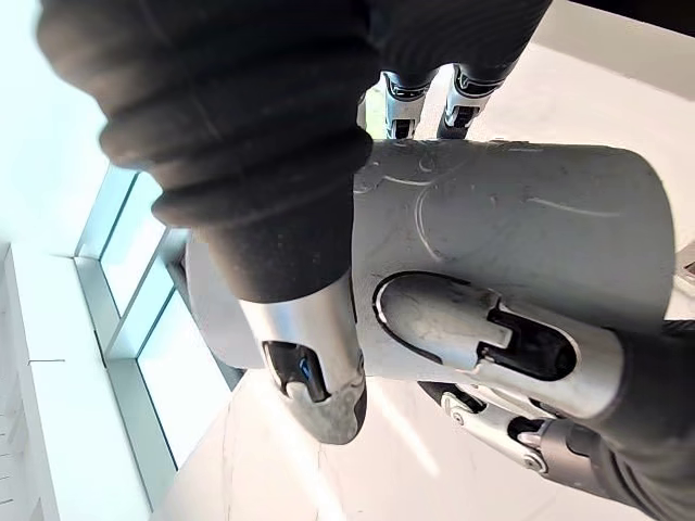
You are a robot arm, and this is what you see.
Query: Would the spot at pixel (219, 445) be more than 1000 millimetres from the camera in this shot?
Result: No.
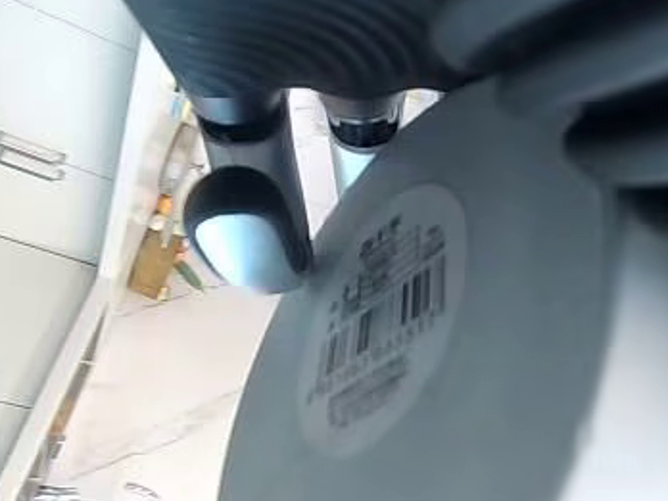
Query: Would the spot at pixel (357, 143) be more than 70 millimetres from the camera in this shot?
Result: Yes.
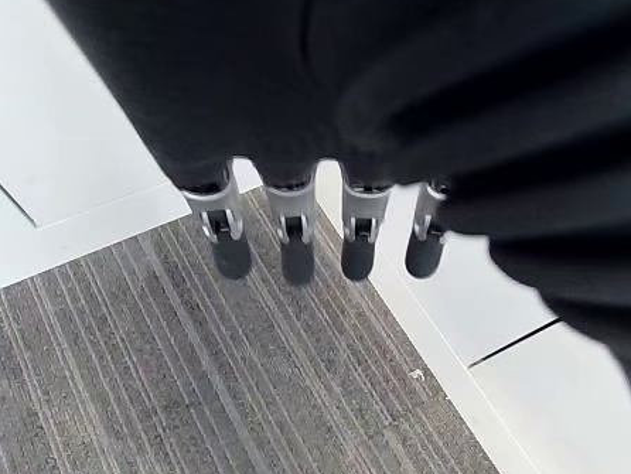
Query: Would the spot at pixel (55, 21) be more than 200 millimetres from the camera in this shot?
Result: Yes.
